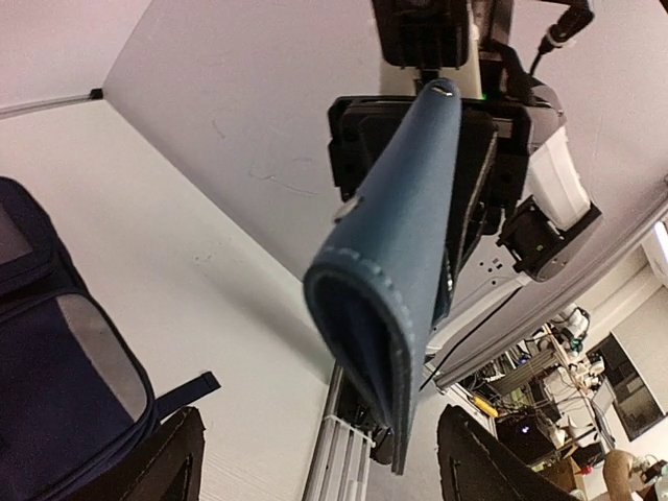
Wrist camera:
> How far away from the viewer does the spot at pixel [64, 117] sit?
501 millimetres.
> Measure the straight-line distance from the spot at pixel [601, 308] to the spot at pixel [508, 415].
3070 millimetres.
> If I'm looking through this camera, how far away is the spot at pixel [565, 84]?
490 millimetres.
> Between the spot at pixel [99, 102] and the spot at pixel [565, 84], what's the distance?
909 millimetres.
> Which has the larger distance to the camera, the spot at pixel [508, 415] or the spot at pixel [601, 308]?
The spot at pixel [601, 308].
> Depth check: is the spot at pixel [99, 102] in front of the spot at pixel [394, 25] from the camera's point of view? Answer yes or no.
No.
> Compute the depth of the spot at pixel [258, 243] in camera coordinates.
717 millimetres.
